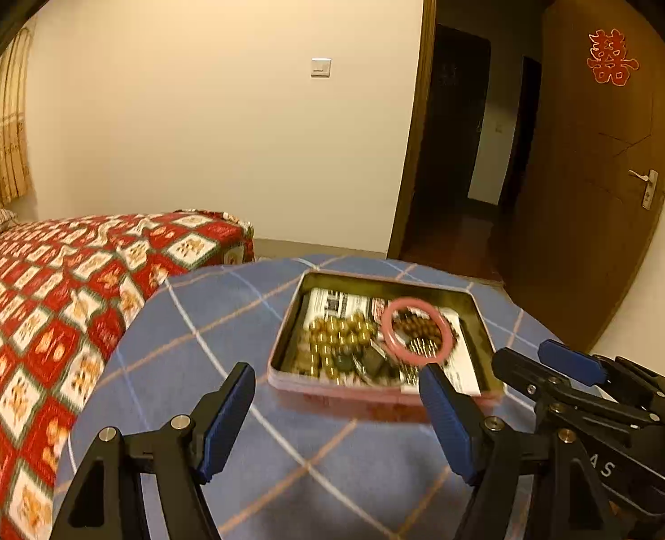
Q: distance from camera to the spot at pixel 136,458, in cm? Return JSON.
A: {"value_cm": 5}
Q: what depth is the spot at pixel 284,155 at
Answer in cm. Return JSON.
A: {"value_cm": 126}
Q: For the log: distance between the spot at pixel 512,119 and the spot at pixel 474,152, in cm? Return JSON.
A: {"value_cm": 65}
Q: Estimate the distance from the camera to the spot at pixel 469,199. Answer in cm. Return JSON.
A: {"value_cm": 281}
